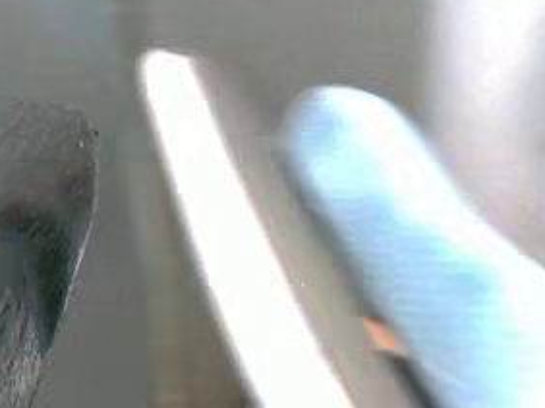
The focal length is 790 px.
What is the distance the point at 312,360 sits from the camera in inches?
8.39

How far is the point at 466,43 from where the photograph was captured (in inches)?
34.07

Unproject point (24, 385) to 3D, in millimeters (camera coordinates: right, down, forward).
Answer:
(-25, 18, 81)

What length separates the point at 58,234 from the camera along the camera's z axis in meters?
0.084

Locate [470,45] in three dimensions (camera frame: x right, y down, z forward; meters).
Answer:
(0.221, -0.177, 0.862)

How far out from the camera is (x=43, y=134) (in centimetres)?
8.6

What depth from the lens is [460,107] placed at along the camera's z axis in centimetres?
90.5

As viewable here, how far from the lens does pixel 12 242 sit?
0.072 m

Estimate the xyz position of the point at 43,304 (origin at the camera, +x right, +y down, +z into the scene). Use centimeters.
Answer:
(-2.4, 1.1, 8.4)

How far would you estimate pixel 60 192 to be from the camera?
0.084 m

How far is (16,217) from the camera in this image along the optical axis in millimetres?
73

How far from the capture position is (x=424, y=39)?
0.885 m
